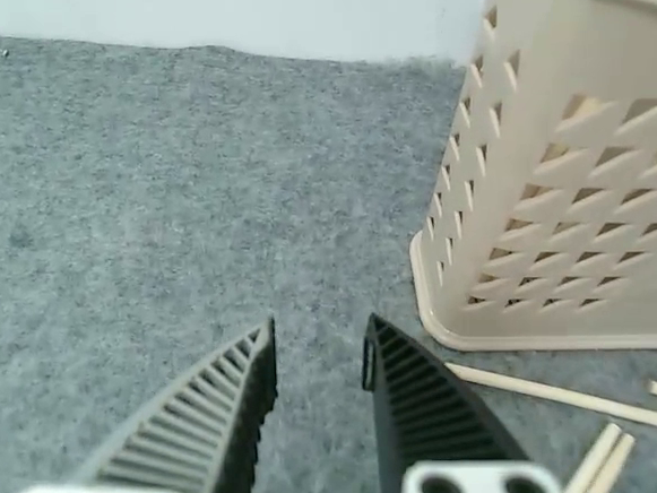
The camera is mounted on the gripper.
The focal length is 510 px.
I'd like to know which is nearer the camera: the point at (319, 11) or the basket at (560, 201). the basket at (560, 201)
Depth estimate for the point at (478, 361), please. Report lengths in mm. about 219 mm
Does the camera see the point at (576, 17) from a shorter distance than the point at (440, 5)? yes
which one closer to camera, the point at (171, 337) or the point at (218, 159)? the point at (171, 337)
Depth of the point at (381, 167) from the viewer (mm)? about 308 mm
